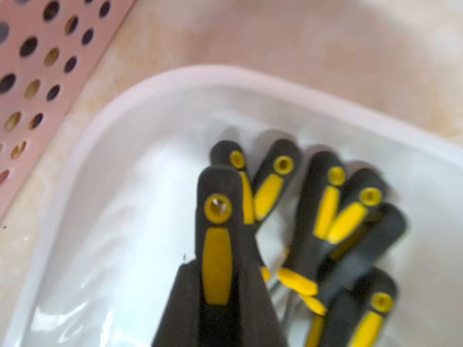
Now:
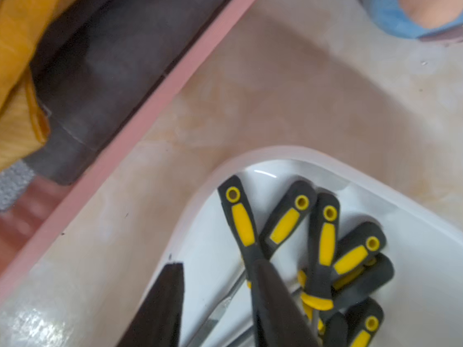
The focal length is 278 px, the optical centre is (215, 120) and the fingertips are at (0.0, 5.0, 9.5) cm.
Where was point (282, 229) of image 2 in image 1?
[264, 202]
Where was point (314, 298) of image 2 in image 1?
[300, 277]
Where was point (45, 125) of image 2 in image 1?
out of view
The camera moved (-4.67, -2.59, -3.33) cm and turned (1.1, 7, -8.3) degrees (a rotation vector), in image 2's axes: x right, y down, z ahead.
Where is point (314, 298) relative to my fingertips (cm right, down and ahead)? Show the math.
In image 1: (300, 277)
Lens distortion: small
Corrected for the turn = (300, 277) rotated by (-1.1, -7, 8.3) degrees = (242, 288)
Shift in x = 242 - 314 = -72 px
Pixels from centre = 242 - 215 = 27 px
Depth = (focal length * move right - pixels from centre * move ahead) / shift = (278 * (-4.67) - 27 * (-3.33)) / (-72) = (-1298.26 - (-89.91)) / (-72) = -1208.35 / (-72) = 16.8 cm
Right of the camera ≈ 6.0 cm
Down from the camera ≈ 10.1 cm
From the fingertips = (right, down, depth) - fingertips = (6.0, 10.1, 16.8) - (0.0, 5.0, 9.5) = (6.0, 5.1, 7.3) cm
Between the fingers? no
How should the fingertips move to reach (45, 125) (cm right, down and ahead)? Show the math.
In image 1: out of view, so can't triangulate
Estimated depth ≈ 9.3 cm
Right of the camera = (x - centre x) * depth / focal length = (45 - 215) * 9.3 / 278 = -5.7 cm
Down from the camera = (y - centre y) * depth / focal length = (125 - 120) * 9.3 / 278 = 0.2 cm
From the fingertips = (right, down, depth) - fingertips = (-5.7, 0.2, 9.3) - (0.0, 5.0, 9.5) = (-5.7, -4.8, -0.2) cm
Between the fingers? no
